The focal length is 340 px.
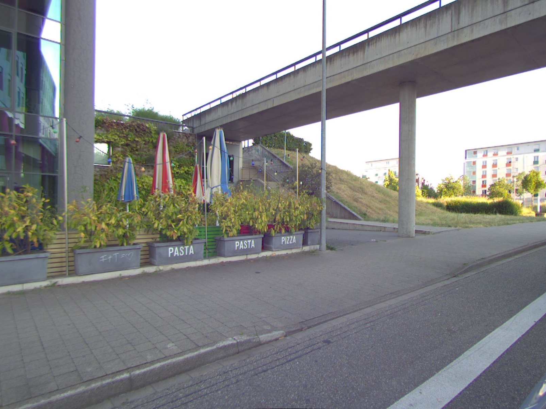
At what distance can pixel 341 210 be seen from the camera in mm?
20844

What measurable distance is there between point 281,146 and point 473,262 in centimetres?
2312

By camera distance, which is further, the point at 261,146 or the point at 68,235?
the point at 261,146

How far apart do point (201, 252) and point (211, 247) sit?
0.76 meters

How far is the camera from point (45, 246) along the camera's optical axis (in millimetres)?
5727

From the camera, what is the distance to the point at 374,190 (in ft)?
93.0

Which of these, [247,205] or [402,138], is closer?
[247,205]

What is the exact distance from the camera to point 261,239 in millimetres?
8539

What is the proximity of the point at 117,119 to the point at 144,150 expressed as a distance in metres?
4.22

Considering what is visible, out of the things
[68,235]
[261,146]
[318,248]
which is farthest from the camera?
[261,146]

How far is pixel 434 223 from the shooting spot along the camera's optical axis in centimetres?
1743

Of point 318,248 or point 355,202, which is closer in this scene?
point 318,248

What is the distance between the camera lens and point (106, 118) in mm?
18595

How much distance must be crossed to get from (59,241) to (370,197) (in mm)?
22026

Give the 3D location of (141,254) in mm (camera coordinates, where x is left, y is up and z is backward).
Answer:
(2643, -973, -6995)

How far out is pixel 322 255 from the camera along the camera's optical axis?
8.14 m

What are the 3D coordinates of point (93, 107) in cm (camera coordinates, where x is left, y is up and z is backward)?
(404, 210, -782)

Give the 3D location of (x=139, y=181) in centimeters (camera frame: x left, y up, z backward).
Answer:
(750, 124, -1948)

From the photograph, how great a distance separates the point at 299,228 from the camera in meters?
8.83

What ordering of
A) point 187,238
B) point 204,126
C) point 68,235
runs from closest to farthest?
point 68,235 < point 187,238 < point 204,126

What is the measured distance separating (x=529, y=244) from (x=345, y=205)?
11.4 meters

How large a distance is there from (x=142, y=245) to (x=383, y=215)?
17979 millimetres

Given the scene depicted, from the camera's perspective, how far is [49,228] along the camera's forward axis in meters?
5.40
